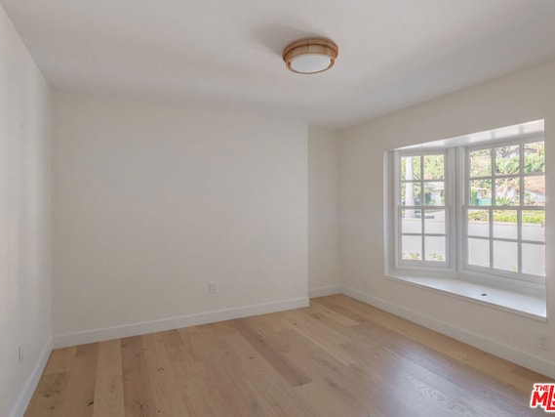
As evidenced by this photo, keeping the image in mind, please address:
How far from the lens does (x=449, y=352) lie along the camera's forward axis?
3040mm

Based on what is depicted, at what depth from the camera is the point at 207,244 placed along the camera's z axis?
3.71 meters

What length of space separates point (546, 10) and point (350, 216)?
3.15 m

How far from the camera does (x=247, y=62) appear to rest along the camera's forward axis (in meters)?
2.53

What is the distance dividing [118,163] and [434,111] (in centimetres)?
340

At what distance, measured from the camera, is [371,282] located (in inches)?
174

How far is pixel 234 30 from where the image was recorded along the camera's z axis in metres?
2.07

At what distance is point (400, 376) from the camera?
2601mm

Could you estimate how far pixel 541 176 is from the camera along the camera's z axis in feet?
10.4

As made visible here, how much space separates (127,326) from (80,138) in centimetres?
198

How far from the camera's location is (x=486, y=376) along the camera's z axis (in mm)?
2612

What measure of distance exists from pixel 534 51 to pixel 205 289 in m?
3.67

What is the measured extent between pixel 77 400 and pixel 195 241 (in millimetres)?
1798

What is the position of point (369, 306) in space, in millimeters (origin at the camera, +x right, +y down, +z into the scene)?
(1229, 1313, 4360)

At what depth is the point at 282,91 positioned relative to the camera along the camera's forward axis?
3.21 m

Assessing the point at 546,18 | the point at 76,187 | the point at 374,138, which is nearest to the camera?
the point at 546,18

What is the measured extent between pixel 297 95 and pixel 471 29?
1.60 meters

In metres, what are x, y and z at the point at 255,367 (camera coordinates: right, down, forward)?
(-0.19, 1.35, 2.71)

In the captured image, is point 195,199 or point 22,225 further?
point 195,199

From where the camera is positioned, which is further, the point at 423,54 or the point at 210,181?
the point at 210,181

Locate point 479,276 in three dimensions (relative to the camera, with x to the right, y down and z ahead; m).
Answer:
(2.27, 0.77, 3.70)

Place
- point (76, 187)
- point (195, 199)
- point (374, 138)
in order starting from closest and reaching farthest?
point (76, 187)
point (195, 199)
point (374, 138)
